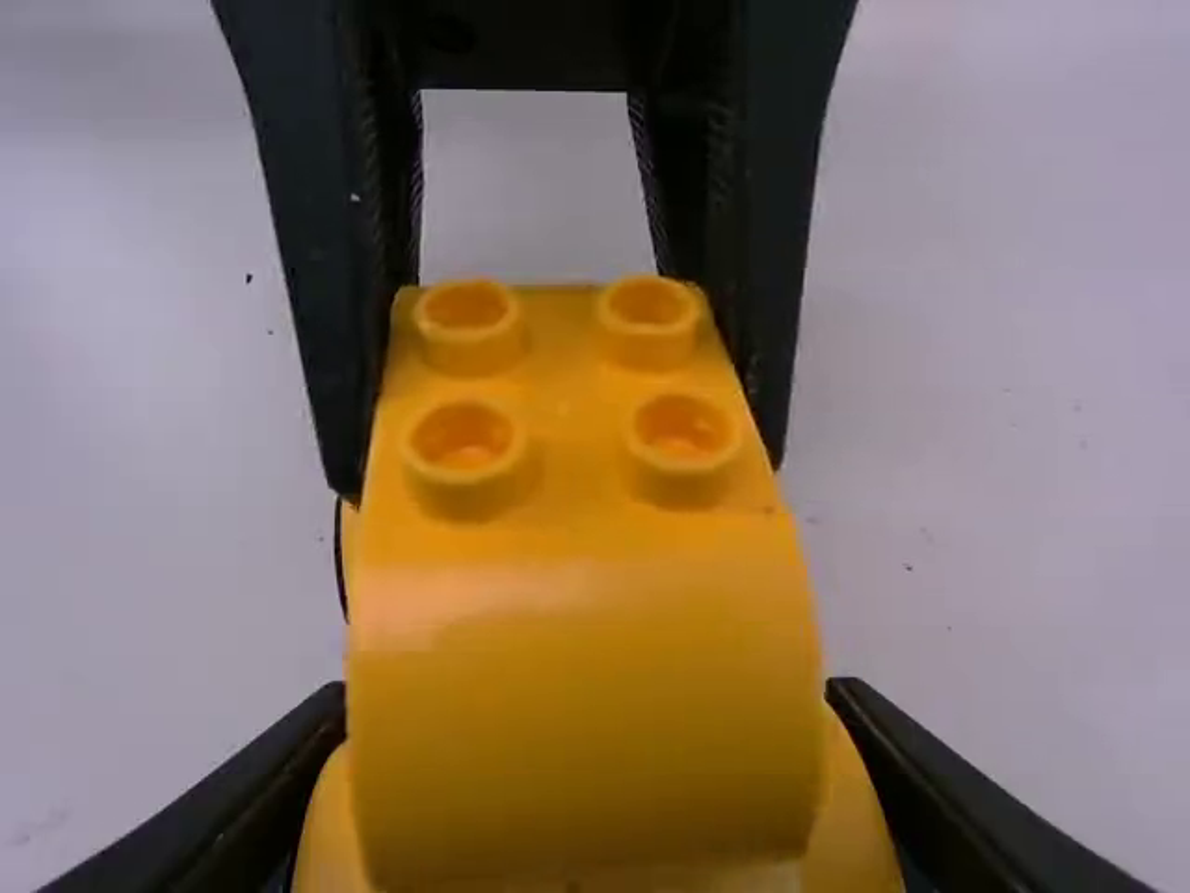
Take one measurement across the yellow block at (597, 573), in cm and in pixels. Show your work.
True size ≈ 3.4 cm
Endpoints: (348, 591), (801, 559)
Size in the image = √((801 − 348)² + (591 − 559)²) = 454 px
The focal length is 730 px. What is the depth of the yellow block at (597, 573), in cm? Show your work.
Depth = focal length × true size ÷ size in the image = 730 × 3.4 ÷ 454 = 5.5 cm
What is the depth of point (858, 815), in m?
0.069
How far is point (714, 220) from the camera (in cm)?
7.1
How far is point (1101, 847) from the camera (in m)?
0.096
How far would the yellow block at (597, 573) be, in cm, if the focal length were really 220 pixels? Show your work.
Depth = focal length × true size ÷ size in the image = 220 × 3.4 ÷ 454 = 1.6 cm
